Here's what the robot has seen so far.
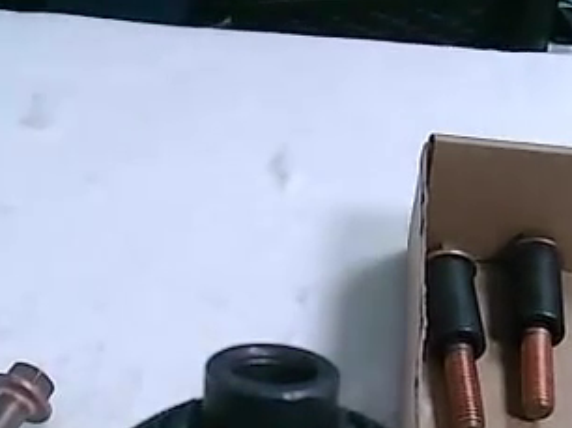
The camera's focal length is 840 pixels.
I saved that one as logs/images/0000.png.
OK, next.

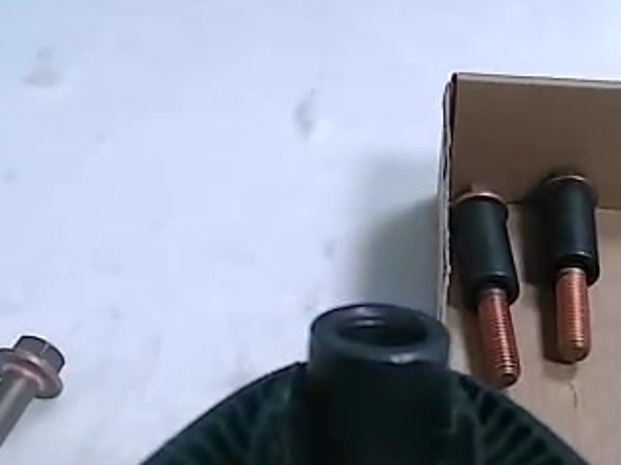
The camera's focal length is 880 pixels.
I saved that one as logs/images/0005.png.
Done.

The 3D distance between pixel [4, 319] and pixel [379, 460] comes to 196 mm.
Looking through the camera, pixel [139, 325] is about 279 mm away.
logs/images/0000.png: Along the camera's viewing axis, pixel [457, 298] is 277 mm out.
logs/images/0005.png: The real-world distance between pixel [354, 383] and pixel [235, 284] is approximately 181 mm.
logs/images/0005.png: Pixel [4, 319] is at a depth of 283 mm.
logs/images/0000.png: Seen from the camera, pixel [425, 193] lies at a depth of 273 mm.
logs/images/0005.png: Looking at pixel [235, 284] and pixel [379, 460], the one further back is pixel [235, 284].
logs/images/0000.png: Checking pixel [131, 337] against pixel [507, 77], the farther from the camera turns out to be pixel [507, 77].
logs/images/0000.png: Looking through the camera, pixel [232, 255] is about 315 mm away.
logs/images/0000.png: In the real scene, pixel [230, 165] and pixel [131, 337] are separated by 109 mm, point to point.
